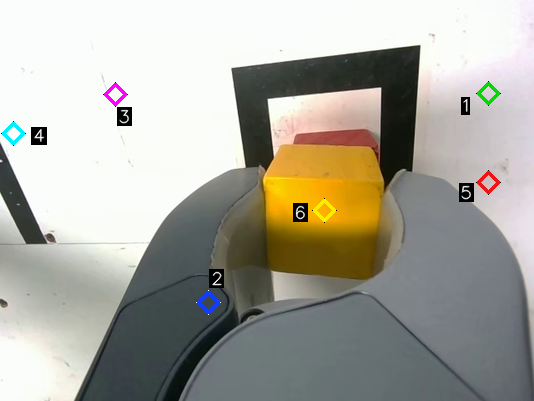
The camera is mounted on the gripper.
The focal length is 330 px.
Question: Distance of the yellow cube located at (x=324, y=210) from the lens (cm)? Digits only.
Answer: 10.6

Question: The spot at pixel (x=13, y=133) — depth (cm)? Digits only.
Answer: 21.7

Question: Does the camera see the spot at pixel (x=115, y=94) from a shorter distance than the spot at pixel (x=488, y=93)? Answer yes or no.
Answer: No

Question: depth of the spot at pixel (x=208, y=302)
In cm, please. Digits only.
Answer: 6.9

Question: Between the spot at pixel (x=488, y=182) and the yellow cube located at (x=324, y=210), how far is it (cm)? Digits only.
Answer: 13.2

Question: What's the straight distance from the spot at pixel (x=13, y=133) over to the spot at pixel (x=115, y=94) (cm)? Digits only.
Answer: 8.4

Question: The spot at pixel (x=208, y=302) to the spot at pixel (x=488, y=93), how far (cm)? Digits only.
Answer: 17.6

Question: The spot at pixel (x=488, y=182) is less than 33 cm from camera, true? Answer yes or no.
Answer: Yes

